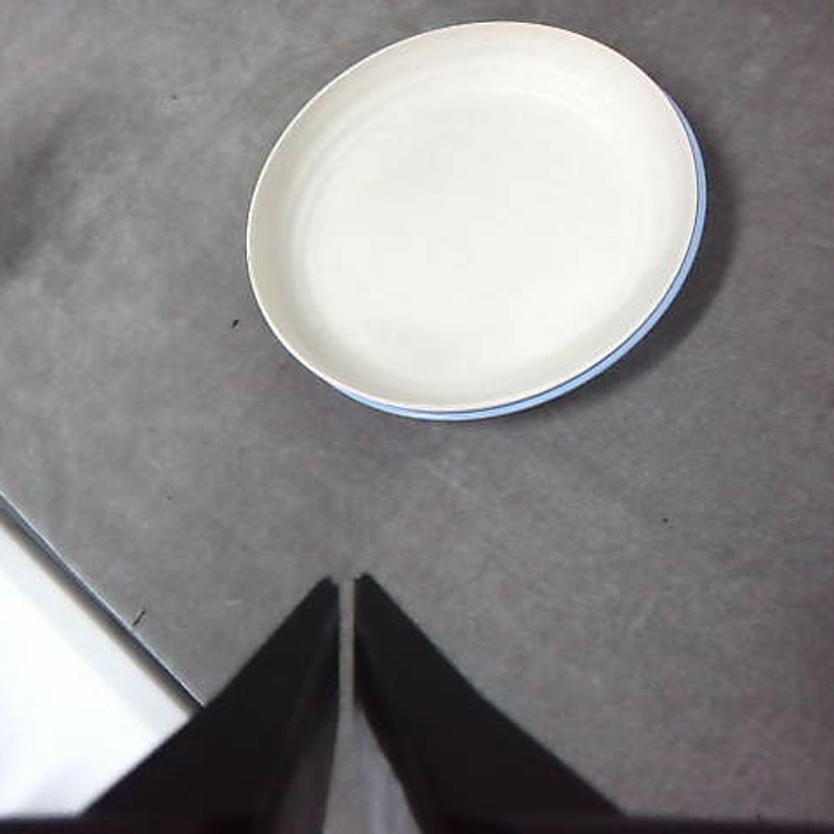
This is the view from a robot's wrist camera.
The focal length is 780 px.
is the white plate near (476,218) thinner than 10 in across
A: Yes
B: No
A
